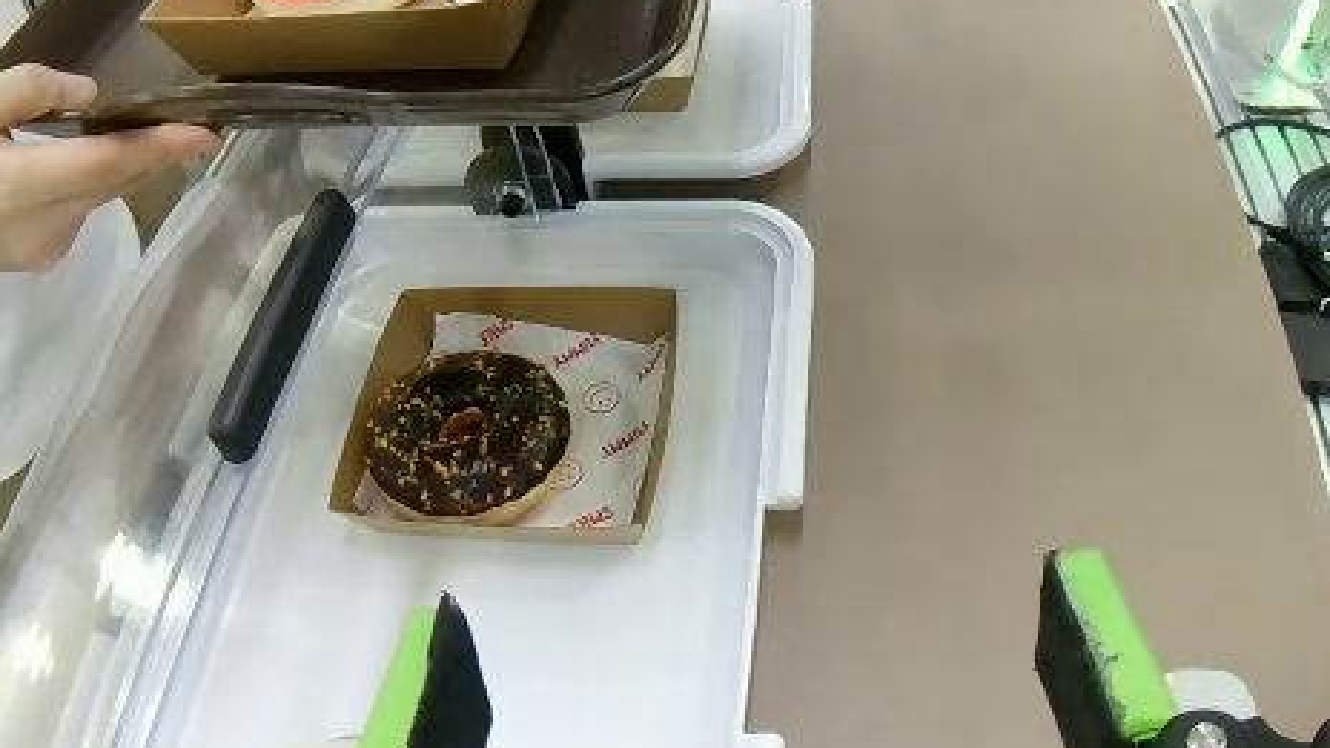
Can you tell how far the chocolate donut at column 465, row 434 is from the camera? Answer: Roughly 45.0 cm.
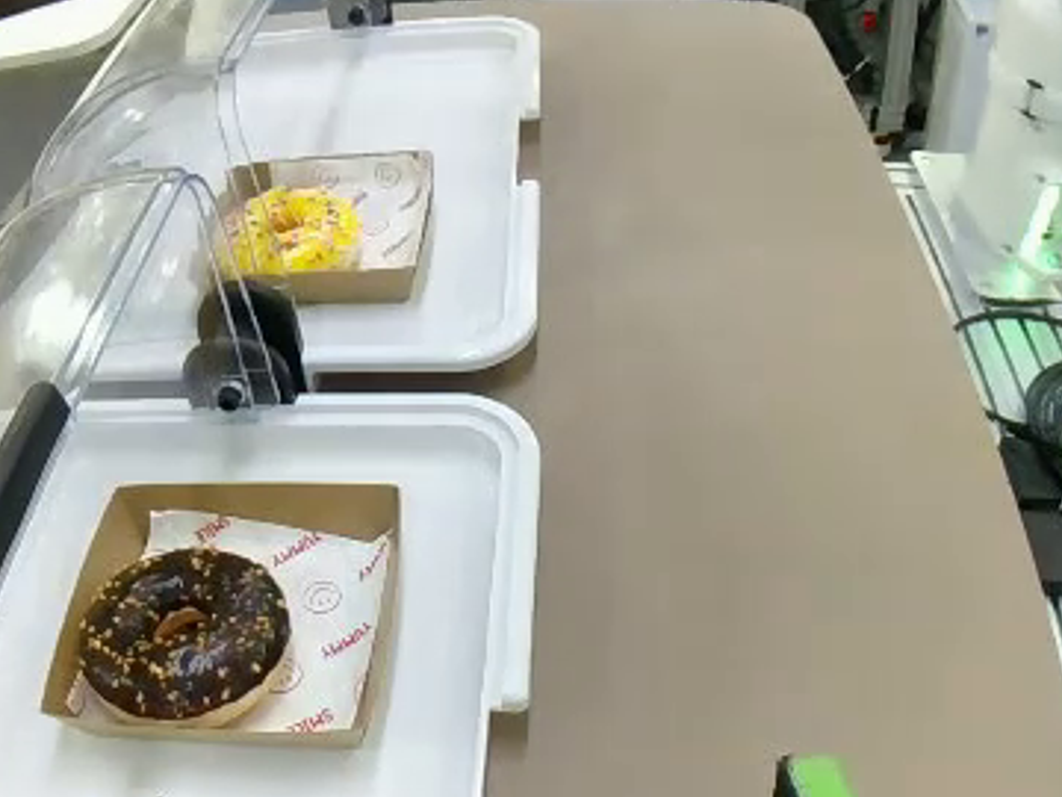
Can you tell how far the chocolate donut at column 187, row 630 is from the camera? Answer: Roughly 45.2 cm.
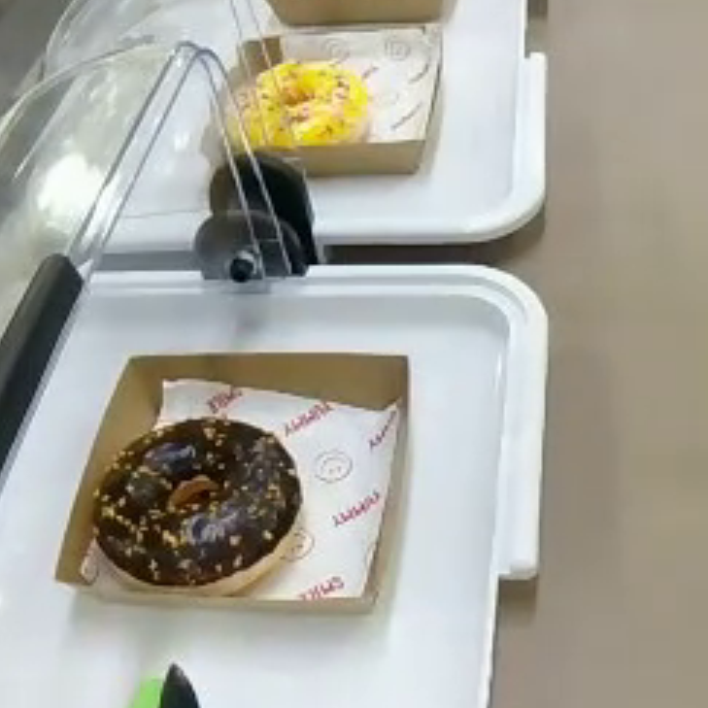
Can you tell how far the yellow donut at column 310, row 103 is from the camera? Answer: Roughly 65.0 cm.
